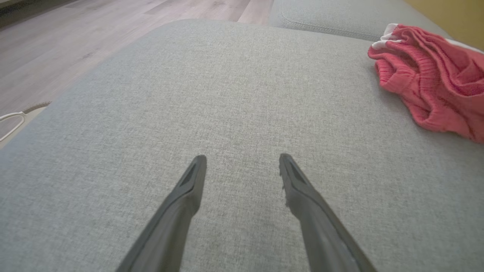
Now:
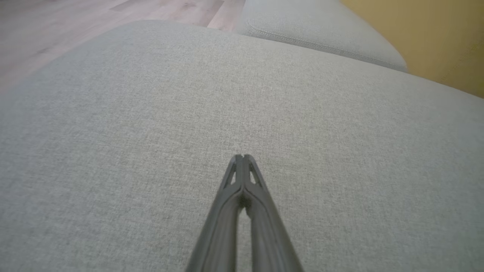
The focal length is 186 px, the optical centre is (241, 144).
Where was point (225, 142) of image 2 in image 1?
[275, 139]
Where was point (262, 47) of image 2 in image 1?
[302, 39]
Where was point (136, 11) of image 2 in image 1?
[169, 13]
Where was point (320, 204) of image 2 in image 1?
[385, 208]
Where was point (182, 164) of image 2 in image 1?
[233, 161]
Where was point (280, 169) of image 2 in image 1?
[337, 168]
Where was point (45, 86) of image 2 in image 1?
[99, 85]
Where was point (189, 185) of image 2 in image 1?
[241, 182]
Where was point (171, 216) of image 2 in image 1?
[225, 213]
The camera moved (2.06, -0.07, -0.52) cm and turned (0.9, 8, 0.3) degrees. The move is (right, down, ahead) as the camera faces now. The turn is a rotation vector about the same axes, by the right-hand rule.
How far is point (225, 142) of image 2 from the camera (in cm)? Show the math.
Same point in image 1: (275, 139)
Lens distortion: small
Corrected for the turn = (275, 139) rotated by (-0.9, -8, -0.3) degrees = (249, 142)
Parallax in x = 249 - 225 = 24 px
Pixels from centre = 249 - 241 = 8 px
Depth = (focal length · move right - pixels from centre · move ahead) / parallax = (186 · 2.06 - 8 · (-0.52)) / 24 = (383.16 - (-4.16)) / 24 = 387.32 / 24 = 16.1 cm
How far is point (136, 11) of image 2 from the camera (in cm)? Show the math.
Same point in image 1: (169, 13)
Lens distortion: small
Corrected for the turn = (169, 13) rotated by (-0.9, -8, -0.3) degrees = (138, 9)
Parallax in x = 138 - 136 = 2 px, too small to triangulate
Depth ≈ 132.6 cm
